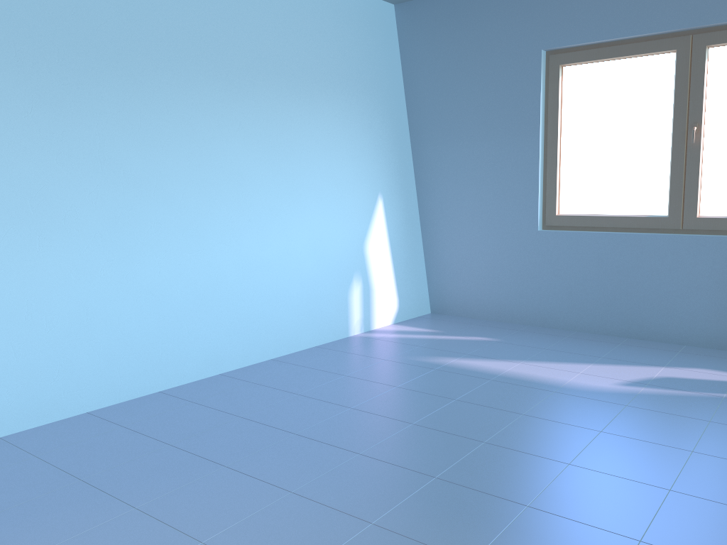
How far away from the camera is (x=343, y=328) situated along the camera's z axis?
4.41 m

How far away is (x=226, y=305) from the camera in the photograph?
11.9 ft

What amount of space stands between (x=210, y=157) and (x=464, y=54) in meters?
2.27

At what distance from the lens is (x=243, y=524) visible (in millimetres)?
2010

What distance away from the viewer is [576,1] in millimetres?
4219

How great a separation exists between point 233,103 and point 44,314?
1.60 meters

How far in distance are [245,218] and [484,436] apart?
188 centimetres

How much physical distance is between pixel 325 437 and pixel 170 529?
0.84 meters

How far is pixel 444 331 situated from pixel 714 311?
1.74 metres

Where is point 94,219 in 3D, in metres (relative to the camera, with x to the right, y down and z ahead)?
(-1.28, -0.25, 3.00)

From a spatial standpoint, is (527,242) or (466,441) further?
(527,242)

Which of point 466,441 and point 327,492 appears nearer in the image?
point 327,492

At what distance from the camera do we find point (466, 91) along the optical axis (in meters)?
4.78

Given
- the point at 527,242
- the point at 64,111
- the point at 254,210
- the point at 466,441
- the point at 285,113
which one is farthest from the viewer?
the point at 527,242

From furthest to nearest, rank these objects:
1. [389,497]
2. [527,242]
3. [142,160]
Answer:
[527,242], [142,160], [389,497]

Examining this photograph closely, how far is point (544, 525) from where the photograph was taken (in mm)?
1969

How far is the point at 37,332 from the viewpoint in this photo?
2836 mm

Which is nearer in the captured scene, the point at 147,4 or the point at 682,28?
the point at 147,4

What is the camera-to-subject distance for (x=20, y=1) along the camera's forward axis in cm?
276

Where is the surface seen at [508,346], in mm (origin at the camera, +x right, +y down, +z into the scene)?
(949, 485, 4114)

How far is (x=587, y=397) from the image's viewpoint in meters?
3.12

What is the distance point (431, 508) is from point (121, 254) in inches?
77.1

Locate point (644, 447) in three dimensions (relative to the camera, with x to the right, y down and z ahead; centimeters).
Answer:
(113, 70, 253)
